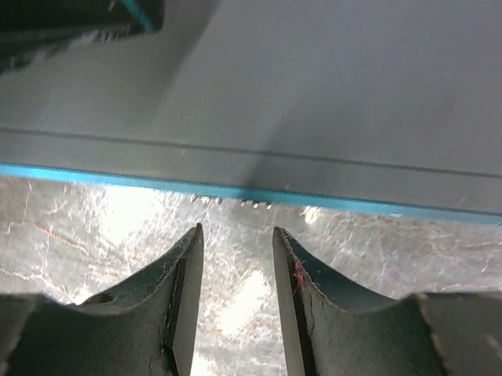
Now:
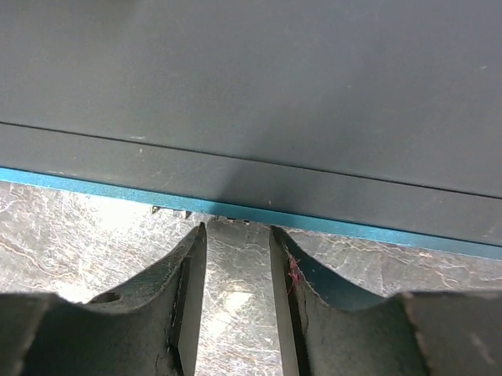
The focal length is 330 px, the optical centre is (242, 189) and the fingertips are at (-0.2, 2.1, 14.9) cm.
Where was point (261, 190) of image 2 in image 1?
[279, 178]
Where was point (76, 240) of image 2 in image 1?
[121, 231]
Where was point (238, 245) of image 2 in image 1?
[259, 227]
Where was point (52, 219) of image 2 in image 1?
[100, 214]
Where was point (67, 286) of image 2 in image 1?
[114, 272]
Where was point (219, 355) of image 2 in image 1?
[246, 323]
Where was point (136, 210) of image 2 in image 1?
[176, 201]
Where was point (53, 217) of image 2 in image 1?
[101, 212]
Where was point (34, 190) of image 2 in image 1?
[85, 190]
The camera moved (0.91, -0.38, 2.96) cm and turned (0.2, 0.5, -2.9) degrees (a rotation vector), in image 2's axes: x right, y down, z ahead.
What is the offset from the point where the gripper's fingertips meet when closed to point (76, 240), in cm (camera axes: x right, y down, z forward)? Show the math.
Same point in image 1: (121, 231)
Lens distortion: small
Corrected for the turn = (121, 231) rotated by (-0.2, -0.5, 2.9) degrees = (116, 226)
Shift in x = 116 − 76 = 40 px
Pixels from centre = 116 − 242 = -126 px
Depth = (focal length × move right − pixels from centre × move ahead) / shift = (330 × 0.91 − (-126) × 2.96) / 40 = (300.3 − (-372.96)) / 40 = 673.26 / 40 = 16.8 cm
Right of the camera = (x − centre x) × depth / focal length = (76 − 242) × 16.8 / 330 = -8.5 cm
Down from the camera = (y − centre y) × depth / focal length = (240 − 189) × 16.8 / 330 = 2.6 cm
Offset = (right, down, depth) − fingertips = (-8.5, 2.6, 16.8) − (-0.2, 2.1, 14.9) = (-8.3, 0.5, 1.9) cm
Would closing now pinch that exact spot? no
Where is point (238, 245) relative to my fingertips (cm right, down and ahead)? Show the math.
Same point in image 1: (259, 227)
Lens distortion: small
Corrected for the turn = (259, 227) rotated by (-0.2, -0.5, 2.9) degrees = (254, 229)
Shift in x = 254 − 238 = 16 px
Pixels from centre = 254 − 242 = 12 px
Depth = (focal length × move right − pixels from centre × move ahead) / shift = (330 × 0.91 − 12 × 2.96) / 16 = (300.3 − 35.52) / 16 = 264.78 / 16 = 16.5 cm
Right of the camera = (x − centre x) × depth / focal length = (238 − 242) × 16.5 / 330 = -0.2 cm
Down from the camera = (y − centre y) × depth / focal length = (245 − 189) × 16.5 / 330 = 2.8 cm
Offset = (right, down, depth) − fingertips = (-0.2, 2.8, 16.5) − (-0.2, 2.1, 14.9) = (0.0, 0.7, 1.6) cm
Would closing now pinch that exact spot? maybe
